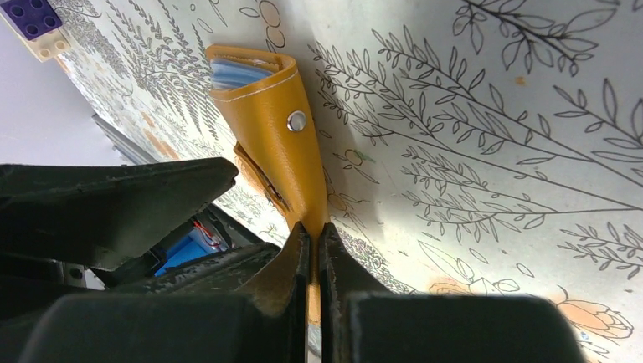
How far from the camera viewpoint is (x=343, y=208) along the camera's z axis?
0.584 feet

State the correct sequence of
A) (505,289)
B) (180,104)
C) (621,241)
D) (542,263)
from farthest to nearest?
(180,104), (505,289), (542,263), (621,241)

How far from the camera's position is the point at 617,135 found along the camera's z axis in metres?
0.070

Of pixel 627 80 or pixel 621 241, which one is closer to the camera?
pixel 627 80

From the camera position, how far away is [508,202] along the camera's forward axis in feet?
0.332

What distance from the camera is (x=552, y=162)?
0.084 metres

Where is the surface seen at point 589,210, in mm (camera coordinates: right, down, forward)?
(63, 7, 85)

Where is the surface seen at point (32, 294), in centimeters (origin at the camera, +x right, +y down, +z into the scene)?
(-10.5, 4.1, 12.8)

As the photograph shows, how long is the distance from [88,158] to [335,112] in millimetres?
720

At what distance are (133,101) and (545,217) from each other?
34.7 centimetres

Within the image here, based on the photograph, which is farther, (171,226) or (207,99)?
(207,99)

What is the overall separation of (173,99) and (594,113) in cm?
23.9

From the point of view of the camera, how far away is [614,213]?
82 mm

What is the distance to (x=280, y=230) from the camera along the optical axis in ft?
0.925

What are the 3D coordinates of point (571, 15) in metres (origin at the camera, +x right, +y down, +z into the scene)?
(0.043, -0.029, 0.063)

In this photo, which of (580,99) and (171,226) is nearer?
(580,99)

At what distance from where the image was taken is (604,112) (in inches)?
2.73

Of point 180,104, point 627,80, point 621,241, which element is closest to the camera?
point 627,80

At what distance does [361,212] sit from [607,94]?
0.363ft

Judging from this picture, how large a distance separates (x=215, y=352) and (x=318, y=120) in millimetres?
116

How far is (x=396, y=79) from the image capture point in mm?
100

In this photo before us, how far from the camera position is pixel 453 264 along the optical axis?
14.3 centimetres

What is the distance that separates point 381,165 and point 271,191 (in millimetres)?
42
